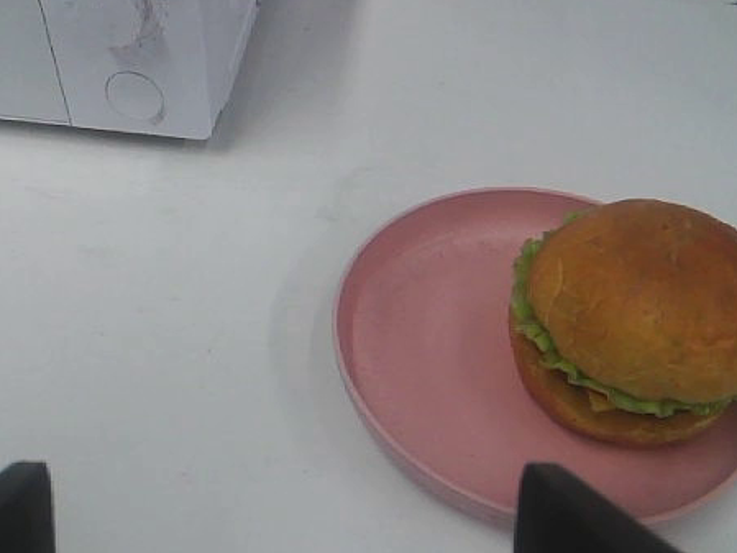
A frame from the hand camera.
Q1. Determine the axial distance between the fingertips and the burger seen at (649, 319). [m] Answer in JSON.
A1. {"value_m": 0.207}

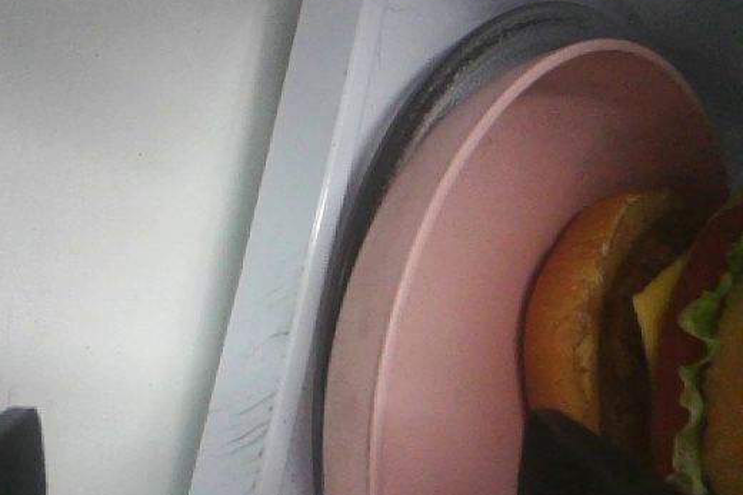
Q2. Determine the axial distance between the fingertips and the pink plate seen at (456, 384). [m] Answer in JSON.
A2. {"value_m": 0.090}

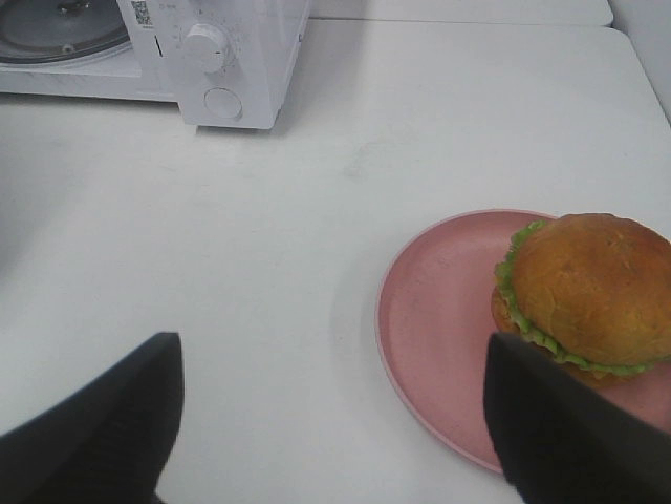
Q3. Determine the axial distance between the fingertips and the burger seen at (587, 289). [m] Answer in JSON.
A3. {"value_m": 0.172}

